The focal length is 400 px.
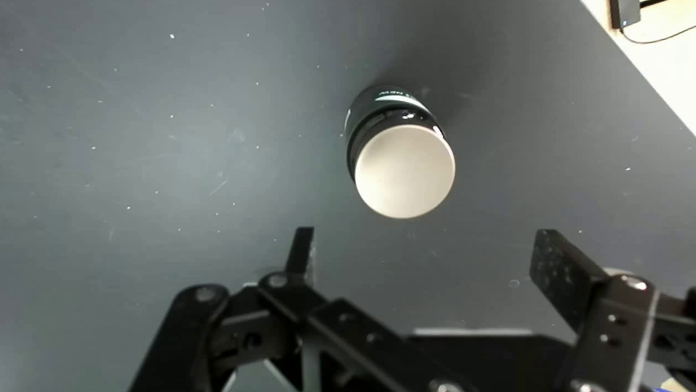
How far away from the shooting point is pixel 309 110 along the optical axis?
0.32 meters

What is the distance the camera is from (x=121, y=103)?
0.32m

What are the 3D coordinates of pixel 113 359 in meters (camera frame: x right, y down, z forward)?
(-0.247, 0.172, 0.427)

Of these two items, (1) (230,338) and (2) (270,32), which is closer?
(1) (230,338)

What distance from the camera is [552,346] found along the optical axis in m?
0.09

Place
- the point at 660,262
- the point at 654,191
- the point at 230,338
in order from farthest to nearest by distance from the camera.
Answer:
1. the point at 660,262
2. the point at 654,191
3. the point at 230,338

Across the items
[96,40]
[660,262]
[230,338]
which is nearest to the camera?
[230,338]

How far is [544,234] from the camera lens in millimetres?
151

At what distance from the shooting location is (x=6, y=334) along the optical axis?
410 millimetres

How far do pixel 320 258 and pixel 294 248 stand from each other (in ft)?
0.82

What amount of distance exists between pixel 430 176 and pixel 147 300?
319 mm

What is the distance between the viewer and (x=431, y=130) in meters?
0.21

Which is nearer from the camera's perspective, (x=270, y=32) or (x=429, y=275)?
(x=270, y=32)

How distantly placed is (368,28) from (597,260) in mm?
304

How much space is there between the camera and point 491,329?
41.9 cm

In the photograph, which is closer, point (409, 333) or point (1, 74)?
point (1, 74)

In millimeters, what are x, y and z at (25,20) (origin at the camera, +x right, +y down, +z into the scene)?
(-233, -126, 294)

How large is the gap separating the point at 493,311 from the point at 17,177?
451 millimetres

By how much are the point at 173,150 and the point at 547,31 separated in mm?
308

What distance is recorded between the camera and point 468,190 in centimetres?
35.5

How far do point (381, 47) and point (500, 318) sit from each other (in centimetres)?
29.2

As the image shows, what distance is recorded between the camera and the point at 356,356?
0.262ft

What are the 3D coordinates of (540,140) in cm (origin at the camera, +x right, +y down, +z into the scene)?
(16.1, -4.6, 33.8)
